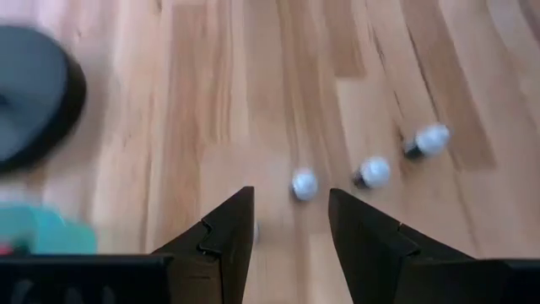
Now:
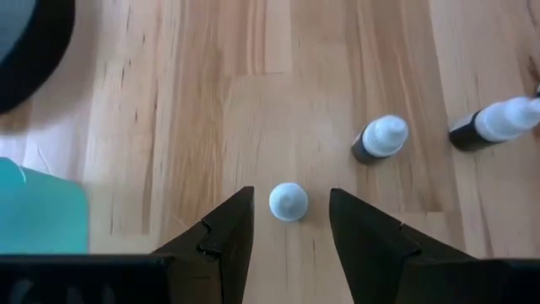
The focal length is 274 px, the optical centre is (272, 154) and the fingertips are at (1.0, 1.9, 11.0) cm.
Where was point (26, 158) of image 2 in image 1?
[44, 207]
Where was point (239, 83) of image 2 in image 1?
[211, 149]
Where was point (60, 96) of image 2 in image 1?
[72, 160]
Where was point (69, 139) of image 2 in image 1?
[79, 193]
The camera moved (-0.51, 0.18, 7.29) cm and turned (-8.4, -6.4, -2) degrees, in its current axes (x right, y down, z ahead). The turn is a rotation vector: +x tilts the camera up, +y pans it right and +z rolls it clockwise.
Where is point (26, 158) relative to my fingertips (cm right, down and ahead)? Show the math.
Match in image 1: (44, 207)
Lens distortion: small
Corrected for the turn = (44, 207) rotated by (8.4, 6.4, 2) degrees = (93, 157)
Disparity in x = 93 − 26 = 67 px
Pixels from centre = 93 − 272 = -179 px
Depth = (focal length × move right − pixels from centre × move ahead) ÷ disparity = (274 × (-0.51) − (-179) × 7.29) ÷ 67 = (-139.74 − (-1304.91)) ÷ 67 = 1165.17 ÷ 67 = 17.4 cm
Right of the camera ≈ -15.8 cm
Down from the camera ≈ 0.3 cm
From the fingertips = (right, down, depth) − fingertips = (-15.8, 0.3, 17.4) − (1.0, 1.9, 11.0) = (-16.8, -1.6, 6.4) cm
Between the fingers? no
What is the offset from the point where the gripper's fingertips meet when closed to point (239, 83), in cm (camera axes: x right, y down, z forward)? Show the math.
Match in image 1: (211, 149)
Lens distortion: small
Corrected for the turn = (211, 149) rotated by (8.4, 6.4, 2) degrees = (243, 107)
Disparity in y = 107 − 83 = 24 px
Pixels from centre = 107 − 154 = -47 px
Depth = (focal length × move down − pixels from centre × move ahead) ÷ disparity = (274 × 0.18 − (-47) × 7.29) ÷ 24 = (49.32 − (-342.63)) ÷ 24 = 391.95 ÷ 24 = 16.3 cm
Right of the camera = (x − centre x) × depth ÷ focal length = (239 − 272) × 16.3 ÷ 274 = -2.0 cm
Down from the camera = (y − centre y) × depth ÷ focal length = (83 − 154) × 16.3 ÷ 274 = -4.2 cm
From the fingertips = (right, down, depth) − fingertips = (-2.0, -4.2, 16.3) − (1.0, 1.9, 11.0) = (-3.0, -6.1, 5.3) cm
Between the fingers? no
